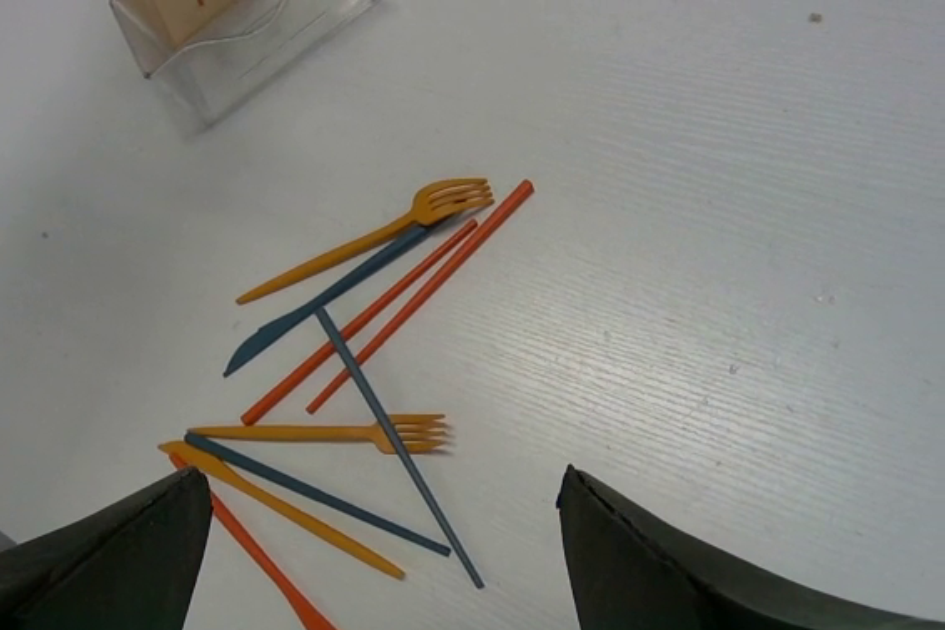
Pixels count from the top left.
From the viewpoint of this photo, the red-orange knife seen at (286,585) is 38.5 centimetres away.
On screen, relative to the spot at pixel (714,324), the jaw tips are lower.
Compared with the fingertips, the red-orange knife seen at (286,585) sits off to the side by 6.8 centimetres to the left.
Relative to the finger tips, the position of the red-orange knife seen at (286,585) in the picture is lower.
